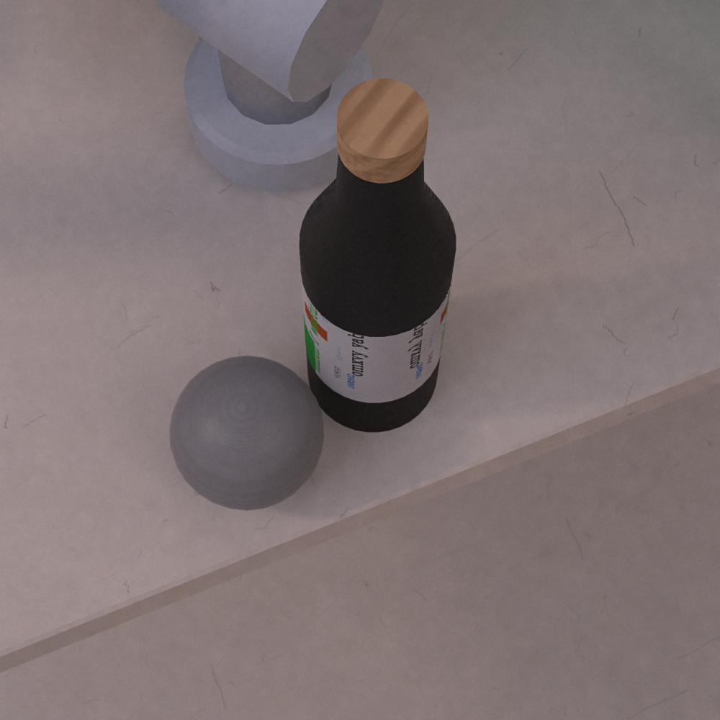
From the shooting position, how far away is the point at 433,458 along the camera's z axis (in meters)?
0.720

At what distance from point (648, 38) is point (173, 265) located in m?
0.266

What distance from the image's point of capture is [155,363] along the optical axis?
736 millimetres

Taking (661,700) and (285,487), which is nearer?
(285,487)

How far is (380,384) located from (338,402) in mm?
39

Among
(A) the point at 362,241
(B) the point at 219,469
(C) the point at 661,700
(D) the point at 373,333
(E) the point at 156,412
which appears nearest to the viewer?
(A) the point at 362,241

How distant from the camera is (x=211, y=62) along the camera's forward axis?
2.475ft

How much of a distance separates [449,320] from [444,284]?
139 mm

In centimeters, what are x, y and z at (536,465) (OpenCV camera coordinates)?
(16.9, 10.1, 152.2)

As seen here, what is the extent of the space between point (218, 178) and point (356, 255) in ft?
0.700

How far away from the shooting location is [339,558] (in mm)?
1487

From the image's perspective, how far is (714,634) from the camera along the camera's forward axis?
4.802ft

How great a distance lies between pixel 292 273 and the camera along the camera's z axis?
29.65 inches

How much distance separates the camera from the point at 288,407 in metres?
0.664

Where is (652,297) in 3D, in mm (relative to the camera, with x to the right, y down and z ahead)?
(138, -30, 750)

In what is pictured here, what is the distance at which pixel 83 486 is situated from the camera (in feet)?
2.343

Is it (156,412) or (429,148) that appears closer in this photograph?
(156,412)
